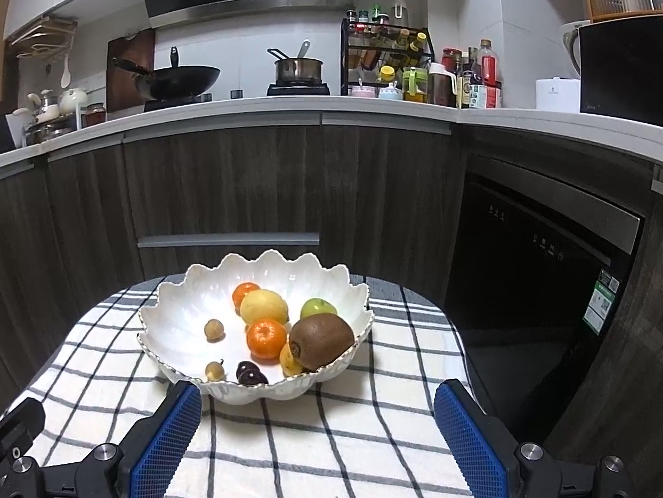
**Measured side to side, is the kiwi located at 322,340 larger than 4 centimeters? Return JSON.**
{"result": true}

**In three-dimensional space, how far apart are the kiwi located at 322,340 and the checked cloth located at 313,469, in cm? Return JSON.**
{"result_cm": 12}

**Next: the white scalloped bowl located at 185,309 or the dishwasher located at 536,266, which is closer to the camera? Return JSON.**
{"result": "white scalloped bowl"}

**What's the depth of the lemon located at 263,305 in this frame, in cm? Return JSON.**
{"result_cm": 41}

